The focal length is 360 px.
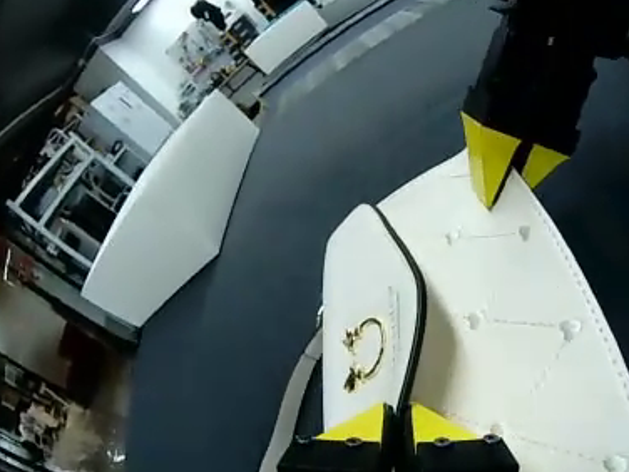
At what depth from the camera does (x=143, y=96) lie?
446.6 centimetres

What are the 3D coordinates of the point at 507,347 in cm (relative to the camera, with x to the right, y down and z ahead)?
(6.8, 3.9, 10.8)

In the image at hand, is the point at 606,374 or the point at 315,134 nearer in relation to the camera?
the point at 606,374

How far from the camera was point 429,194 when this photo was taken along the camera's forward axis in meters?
0.192

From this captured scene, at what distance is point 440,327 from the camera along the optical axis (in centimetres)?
13.8

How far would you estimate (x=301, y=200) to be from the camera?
41.8cm

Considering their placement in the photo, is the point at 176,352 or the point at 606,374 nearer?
the point at 606,374

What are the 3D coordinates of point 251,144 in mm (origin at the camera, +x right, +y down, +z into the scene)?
(-138, -193, 732)

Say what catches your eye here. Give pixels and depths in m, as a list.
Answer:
- gold clasp [365, 355]: 0.148 m

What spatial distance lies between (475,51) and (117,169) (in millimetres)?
4109

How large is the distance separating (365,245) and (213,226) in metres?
0.373

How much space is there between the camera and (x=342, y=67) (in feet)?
2.248

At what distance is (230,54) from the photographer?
4.551 meters

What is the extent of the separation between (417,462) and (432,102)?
364 mm

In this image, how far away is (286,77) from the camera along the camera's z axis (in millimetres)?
1058

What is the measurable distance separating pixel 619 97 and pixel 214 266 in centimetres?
51.2

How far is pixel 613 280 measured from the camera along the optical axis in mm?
133

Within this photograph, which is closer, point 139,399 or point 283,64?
point 139,399
